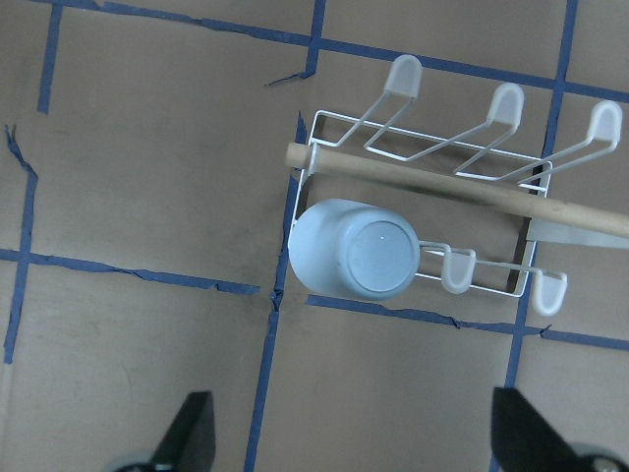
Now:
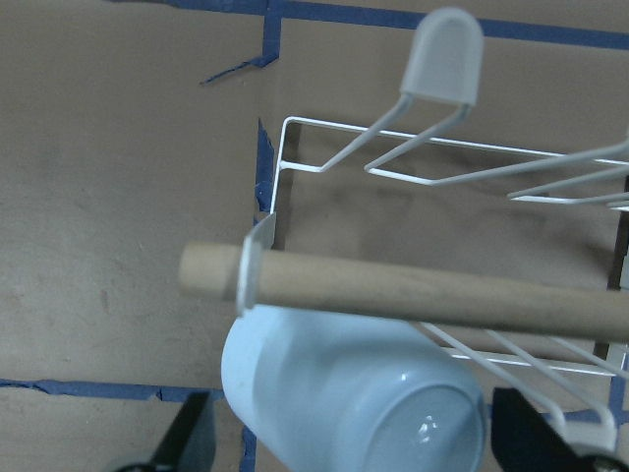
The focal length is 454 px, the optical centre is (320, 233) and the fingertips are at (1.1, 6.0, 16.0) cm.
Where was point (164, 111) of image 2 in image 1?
[240, 102]
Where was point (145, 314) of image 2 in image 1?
[214, 230]
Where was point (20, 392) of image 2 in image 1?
[124, 277]
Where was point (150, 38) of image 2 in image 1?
[236, 56]
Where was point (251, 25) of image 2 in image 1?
[299, 51]
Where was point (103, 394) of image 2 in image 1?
[179, 282]
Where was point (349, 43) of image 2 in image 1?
[360, 68]
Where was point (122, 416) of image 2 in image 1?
[190, 298]
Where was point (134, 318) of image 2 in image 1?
[206, 232]
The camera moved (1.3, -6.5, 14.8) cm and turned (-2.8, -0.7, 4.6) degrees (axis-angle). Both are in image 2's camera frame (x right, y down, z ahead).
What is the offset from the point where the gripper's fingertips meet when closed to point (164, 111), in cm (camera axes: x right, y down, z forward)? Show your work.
In image 1: (240, 102)
Lens distortion: small
With the camera's turn undone = (240, 102) rotated by (2.8, 0.7, -4.6) degrees = (233, 85)
Shift in x = 233 - 164 = 69 px
Pixels from centre = 233 - 320 = -87 px
Depth = (focal length * move right - pixels from centre * move ahead) / shift = (454 * 1.3 - (-87) * 14.8) / 69 = (590.2 - (-1287.6)) / 69 = 1877.8 / 69 = 27.2 cm
Right of the camera = (x - centre x) * depth / focal length = (164 - 320) * 27.2 / 454 = -9.3 cm
Down from the camera = (y - centre y) * depth / focal length = (111 - 233) * 27.2 / 454 = -7.3 cm
Offset = (right, down, depth) - fingertips = (-9.3, -7.3, 27.2) - (1.1, 6.0, 16.0) = (-10.4, -13.3, 11.2) cm
Between the fingers? no
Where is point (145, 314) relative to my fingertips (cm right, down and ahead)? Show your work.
In image 1: (214, 230)
Lens distortion: small
With the camera's turn undone = (214, 230) rotated by (2.8, 0.7, -4.6) degrees = (219, 216)
Shift in y = 216 - 314 = -98 px
Pixels from centre = 216 - 233 = -17 px
Depth = (focal length * move down - pixels from centre * move ahead) / shift = (454 * (-6.5) - (-17) * 14.8) / (-98) = (-2951 - (-251.6)) / (-98) = -2699.4 / (-98) = 27.5 cm
Right of the camera = (x - centre x) * depth / focal length = (145 - 320) * 27.5 / 454 = -10.6 cm
Down from the camera = (y - centre y) * depth / focal length = (314 - 233) * 27.5 / 454 = 4.9 cm
Offset = (right, down, depth) - fingertips = (-10.6, 4.9, 27.5) - (1.1, 6.0, 16.0) = (-11.7, -1.1, 11.5) cm
Between the fingers? no
